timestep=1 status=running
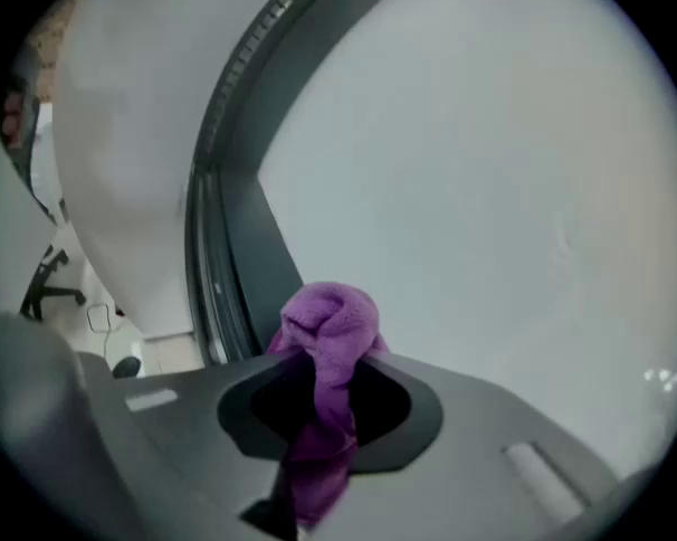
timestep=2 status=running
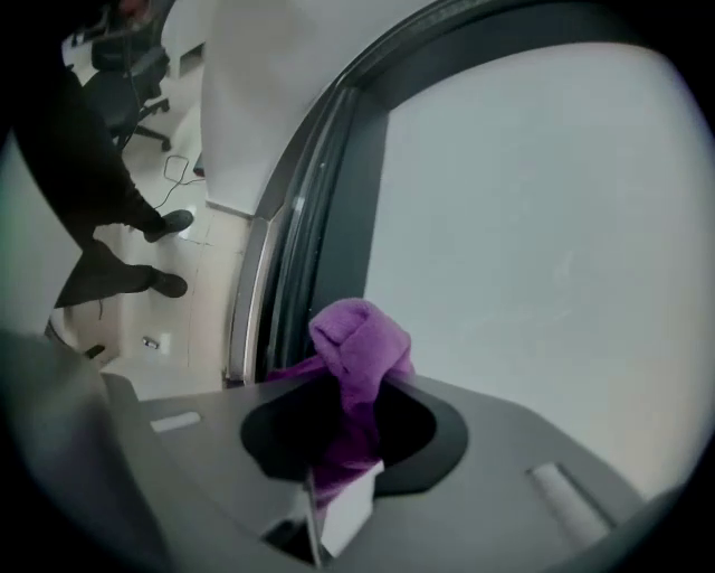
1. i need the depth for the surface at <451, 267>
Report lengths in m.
0.119
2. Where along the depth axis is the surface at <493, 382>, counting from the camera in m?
0.080
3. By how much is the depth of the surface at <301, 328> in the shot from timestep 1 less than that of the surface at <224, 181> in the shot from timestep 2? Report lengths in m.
0.463
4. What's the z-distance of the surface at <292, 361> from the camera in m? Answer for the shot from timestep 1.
0.077
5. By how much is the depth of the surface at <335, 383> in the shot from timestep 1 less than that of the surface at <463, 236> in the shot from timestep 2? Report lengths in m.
0.036
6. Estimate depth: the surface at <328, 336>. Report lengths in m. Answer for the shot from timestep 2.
0.093
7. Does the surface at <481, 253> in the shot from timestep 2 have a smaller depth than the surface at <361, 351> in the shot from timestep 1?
No.
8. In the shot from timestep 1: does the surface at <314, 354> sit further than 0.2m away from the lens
No.
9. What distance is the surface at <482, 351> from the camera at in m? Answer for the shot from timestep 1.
0.074
